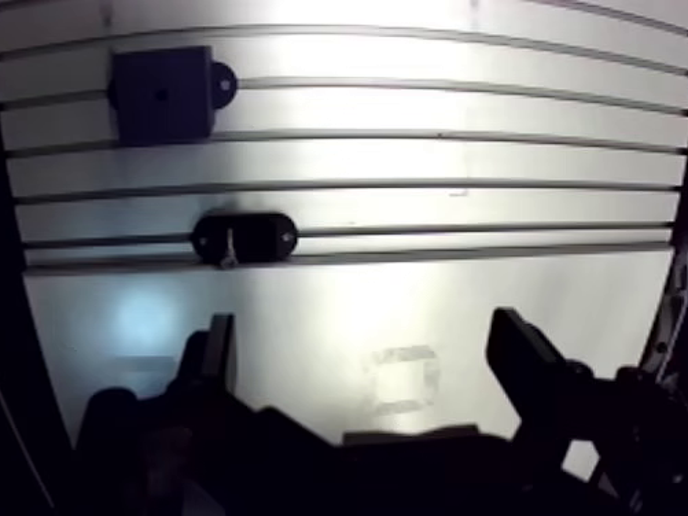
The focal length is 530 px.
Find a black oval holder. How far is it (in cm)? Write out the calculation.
Pixel: (254, 236)
Edges: (190, 242), (298, 235)
Span in pixels = sqrt((298 - 190)**2 + (242 - 235)**2) = 108 px
Actual span ~ 10.6 cm
Distance = focal length * actual span / span in pixels = 530 * 10.6 / 108 = 52.0 cm
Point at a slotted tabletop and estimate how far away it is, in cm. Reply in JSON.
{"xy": [449, 150], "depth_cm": 49.6}
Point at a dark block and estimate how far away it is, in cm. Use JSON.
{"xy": [139, 115], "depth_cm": 40.2}
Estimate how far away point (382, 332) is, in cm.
56.9
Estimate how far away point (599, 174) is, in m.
0.512
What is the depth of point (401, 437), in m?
0.632
